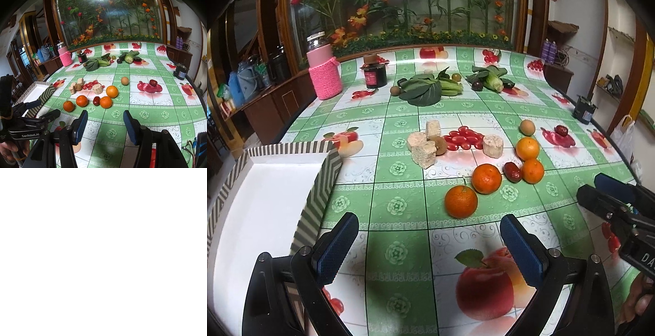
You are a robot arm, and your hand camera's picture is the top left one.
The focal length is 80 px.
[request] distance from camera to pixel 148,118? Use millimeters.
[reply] 156 mm
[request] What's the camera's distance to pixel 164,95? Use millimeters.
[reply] 190 mm
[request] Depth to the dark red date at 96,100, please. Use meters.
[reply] 0.206 m
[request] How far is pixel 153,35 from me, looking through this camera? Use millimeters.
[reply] 858 mm
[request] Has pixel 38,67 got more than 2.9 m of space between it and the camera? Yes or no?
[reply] no
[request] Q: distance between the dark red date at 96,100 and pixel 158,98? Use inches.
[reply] 6.8 in
